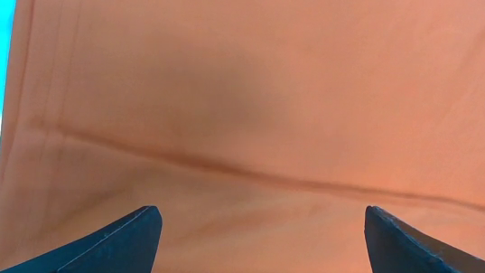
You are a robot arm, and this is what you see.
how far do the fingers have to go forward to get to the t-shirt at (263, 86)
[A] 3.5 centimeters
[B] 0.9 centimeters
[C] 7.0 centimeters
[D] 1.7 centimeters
C
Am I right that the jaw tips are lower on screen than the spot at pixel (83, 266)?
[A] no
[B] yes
A
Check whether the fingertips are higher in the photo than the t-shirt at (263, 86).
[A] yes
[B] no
B
